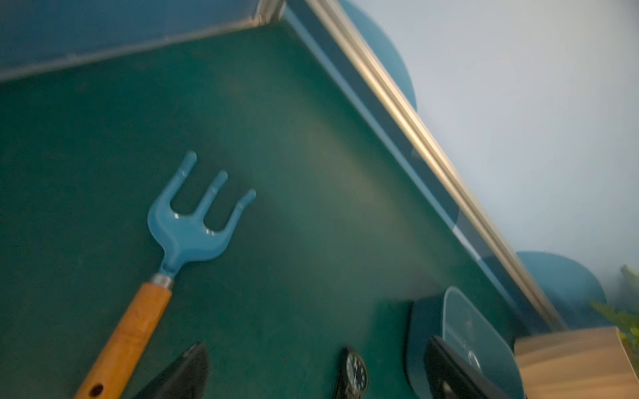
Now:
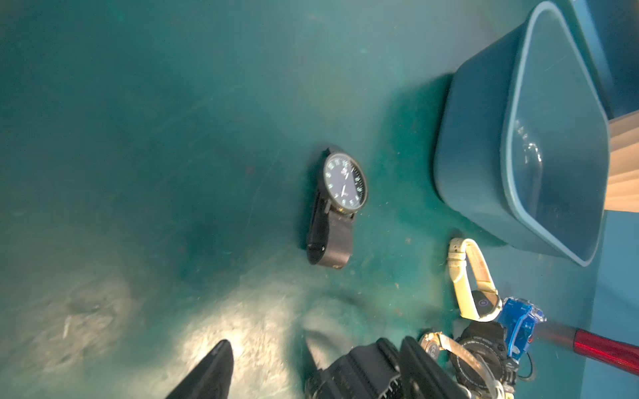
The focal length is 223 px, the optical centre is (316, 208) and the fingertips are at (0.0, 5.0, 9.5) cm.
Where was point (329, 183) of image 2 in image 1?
[348, 372]
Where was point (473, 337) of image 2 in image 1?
out of view
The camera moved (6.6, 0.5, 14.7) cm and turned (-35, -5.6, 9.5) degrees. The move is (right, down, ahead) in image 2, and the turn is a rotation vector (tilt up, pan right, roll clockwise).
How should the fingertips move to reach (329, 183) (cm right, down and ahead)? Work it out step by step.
In image 1: (348, 372)
Lens distortion: small
Without the rotation = (348, 372) rotated by (35, 5.6, -9.5) degrees = (375, 207)
Disparity in x = 375 - 329 = 46 px
Pixels from centre = 375 - 316 = 59 px
Depth = (focal length × move right - pixels from centre × move ahead) / disparity = (223 × 6.6 - 59 × 14.7) / 46 = (1471.8 - 867.3) / 46 = 604.5 / 46 = 13.1 cm
Right of the camera = (x - centre x) × depth / focal length = (329 - 316) × 13.1 / 223 = 0.8 cm
Down from the camera = (y - centre y) × depth / focal length = (183 - 208) × 13.1 / 223 = -1.5 cm
From the fingertips = (right, down, depth) - fingertips = (0.8, -1.5, 13.1) - (0.0, 5.0, 9.5) = (0.8, -6.5, 3.6) cm
If I closed now, would that point be between the fingertips? no
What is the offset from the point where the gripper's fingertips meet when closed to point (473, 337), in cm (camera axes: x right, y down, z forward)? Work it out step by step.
In image 1: out of view, so can't triangulate
Depth by eye ≈ 22.2 cm
Right of the camera ≈ 15.8 cm
Down from the camera ≈ 12.1 cm
From the fingertips = (right, down, depth) - fingertips = (15.8, 12.1, 22.2) - (0.0, 5.0, 9.5) = (15.8, 7.1, 12.7) cm
If I closed now, would that point be between the fingertips? no
